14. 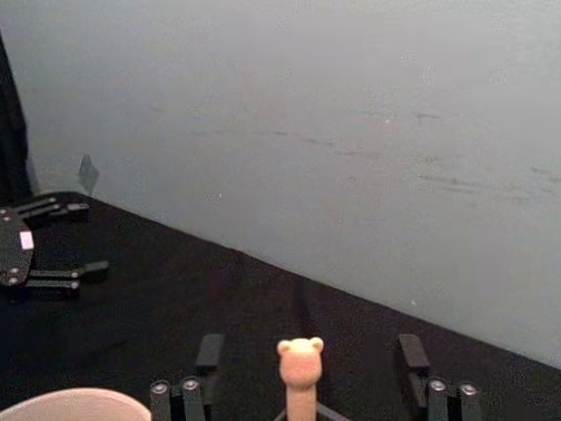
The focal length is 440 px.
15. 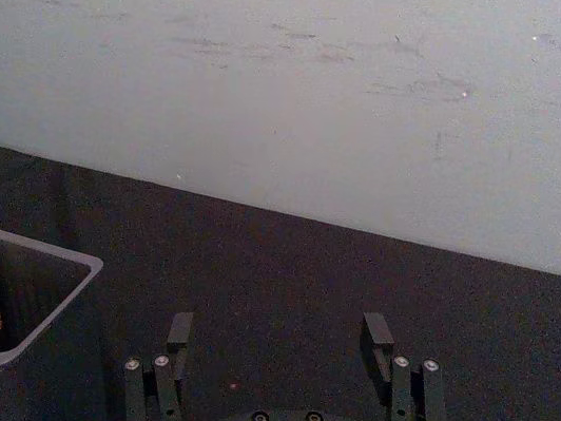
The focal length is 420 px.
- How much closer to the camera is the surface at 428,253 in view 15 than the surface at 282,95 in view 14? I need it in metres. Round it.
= 0.10
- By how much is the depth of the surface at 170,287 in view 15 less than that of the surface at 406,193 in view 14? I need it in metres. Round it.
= 0.13
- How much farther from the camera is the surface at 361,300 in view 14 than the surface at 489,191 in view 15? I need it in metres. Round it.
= 0.10
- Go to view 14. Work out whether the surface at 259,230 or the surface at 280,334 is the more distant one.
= surface at 259,230
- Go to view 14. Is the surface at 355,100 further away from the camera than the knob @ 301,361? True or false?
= True.
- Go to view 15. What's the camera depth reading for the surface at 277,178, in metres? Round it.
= 0.44
